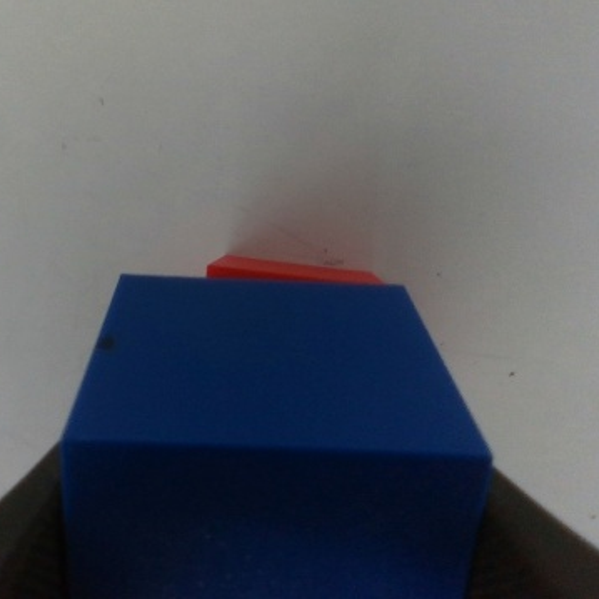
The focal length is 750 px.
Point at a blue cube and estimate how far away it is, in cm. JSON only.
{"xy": [276, 414], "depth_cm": 10.7}
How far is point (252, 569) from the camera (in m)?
0.11
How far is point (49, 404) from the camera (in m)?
0.26
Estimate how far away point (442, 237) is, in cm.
24.1
